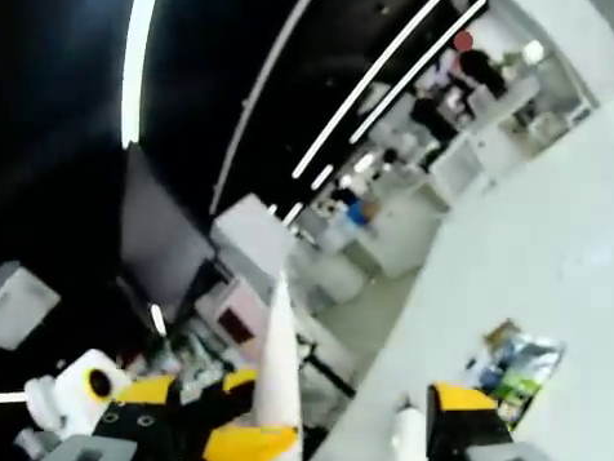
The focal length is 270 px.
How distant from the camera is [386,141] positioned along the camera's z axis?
4428 mm

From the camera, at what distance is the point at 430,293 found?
66.6 centimetres

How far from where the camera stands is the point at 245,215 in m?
4.812

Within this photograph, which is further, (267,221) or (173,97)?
(267,221)

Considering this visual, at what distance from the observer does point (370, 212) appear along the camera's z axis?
301.0 centimetres

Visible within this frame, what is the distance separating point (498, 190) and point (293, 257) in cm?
363.1

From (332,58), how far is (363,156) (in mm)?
1845

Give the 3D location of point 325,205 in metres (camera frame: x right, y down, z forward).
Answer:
(0.346, -0.453, 5.038)

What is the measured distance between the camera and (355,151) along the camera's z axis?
4.684 m

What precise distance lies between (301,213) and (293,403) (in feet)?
16.911

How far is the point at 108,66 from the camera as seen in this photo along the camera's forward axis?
1.321 m

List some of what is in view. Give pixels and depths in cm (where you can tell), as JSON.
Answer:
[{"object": "white table", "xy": [564, 271]}, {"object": "colourful packet", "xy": [519, 362], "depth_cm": 25.6}]

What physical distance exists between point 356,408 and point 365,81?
4.824m

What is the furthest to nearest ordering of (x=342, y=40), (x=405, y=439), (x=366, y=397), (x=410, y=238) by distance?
(x=342, y=40), (x=410, y=238), (x=366, y=397), (x=405, y=439)

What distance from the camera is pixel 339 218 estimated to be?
329.2 centimetres

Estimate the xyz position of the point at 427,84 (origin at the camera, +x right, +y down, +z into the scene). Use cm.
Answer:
(202.5, -250.7, 384.1)

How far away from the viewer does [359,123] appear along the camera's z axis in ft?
14.852

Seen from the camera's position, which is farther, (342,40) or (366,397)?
(342,40)
